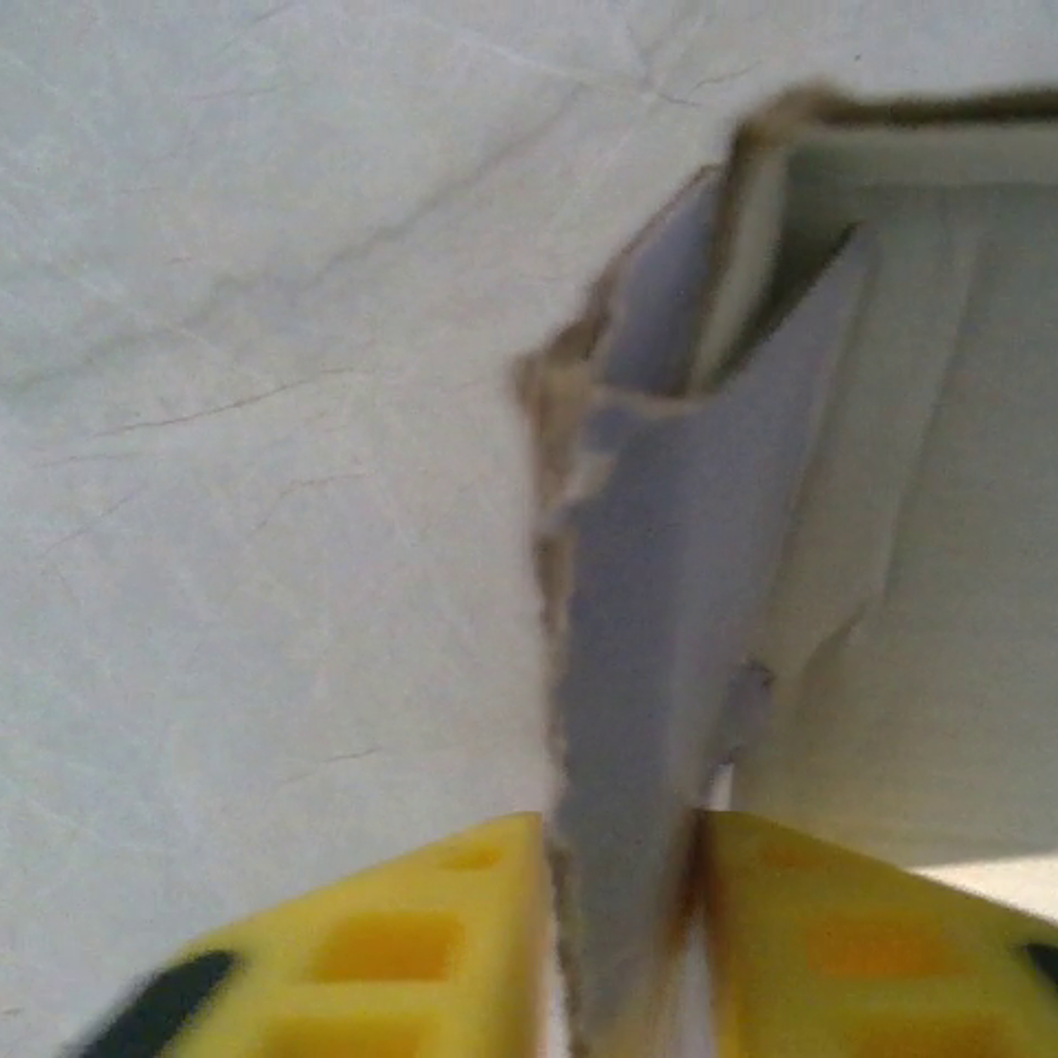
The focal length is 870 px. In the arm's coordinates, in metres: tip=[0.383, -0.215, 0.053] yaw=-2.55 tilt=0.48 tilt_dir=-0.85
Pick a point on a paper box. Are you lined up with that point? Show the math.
Paper box: at (935, 428)
Going straight down, the gripper lands at: (625, 859)
Error right in the picture ≈ 0.042 m
Error up in the picture ≈ 0.050 m
Picture right, in the arm's axes = (cos(yaw), sin(yaw)) = (cos(-2.55), sin(-2.55)) = (-0.830, -0.558)
Picture up, in the arm's axes = (-sin(yaw), cos(yaw)) = (0.558, -0.830)
Move = error right · picture right + error up · picture up = 0.042 · (-0.830, -0.558) + 0.050 · (0.558, -0.830) = (-0.007, -0.065) m
Target = tip + move = (0.383, -0.215) + (-0.007, -0.065) = (0.376, -0.280) m
Distance to move = √((-0.007)² + (-0.065)²) = 0.065 m
Lined up (within 0.02 m)? 0.065 ≥ 0.02, so no
